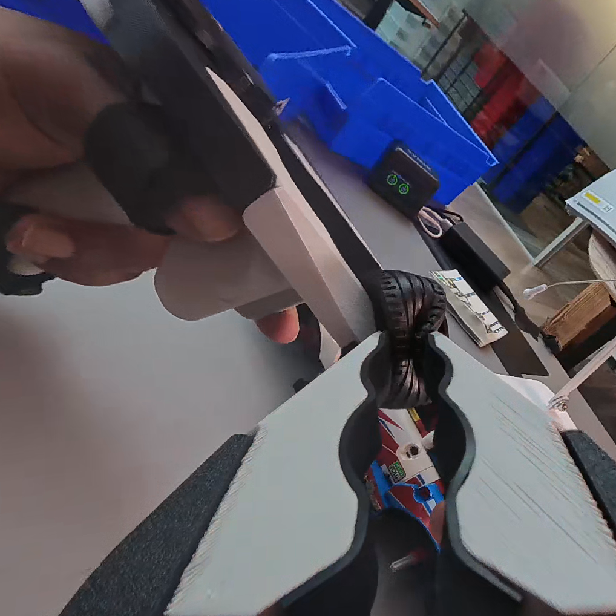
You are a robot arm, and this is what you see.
Question: Would the tyre located at [408, 336] be more than 8 cm from the camera in this shot?
Answer: Yes.

Question: Pixel [152, 162] — depth, in centimeters?
Answer: Pixel [152, 162] sits about 15.8 cm away.

Question: Depth reading at pixel [524, 58], in centimeters?
Answer: Maybe 455.0 cm.

Question: What's the depth to pixel [436, 291], in centimeters?
Answer: Its depth is about 14.9 cm.

Question: How far is the tyre located at [408, 336] from pixel [152, 162], in centimeters?
Answer: Roughly 8.7 cm in a straight line.

Question: does pixel [76, 352] exceed 10 cm in distance from the camera
Answer: Yes.

Question: Estimate how far from the lens pixel [588, 615] is. (in centimeters)
Answer: Estimated at 5.1 cm.

